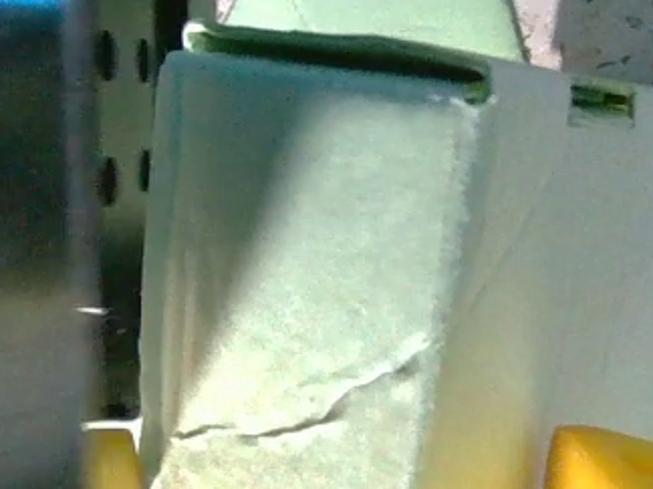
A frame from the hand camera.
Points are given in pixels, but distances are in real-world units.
As the crow flies, the spot at (412, 479) to the spot at (260, 441) is 1.8 centimeters.
The estimated depth of the spot at (146, 184) from the camera is 11.6 centimeters.
The distance from the camera to the spot at (263, 423) comes out to 8.4 centimeters.
The spot at (484, 214) has a depth from the camera of 7.2 centimeters.
The distance between the lens and the spot at (385, 479) is 7.7 centimeters.
Straight-line distance, the spot at (146, 184) to the spot at (263, 423): 4.7 centimeters.
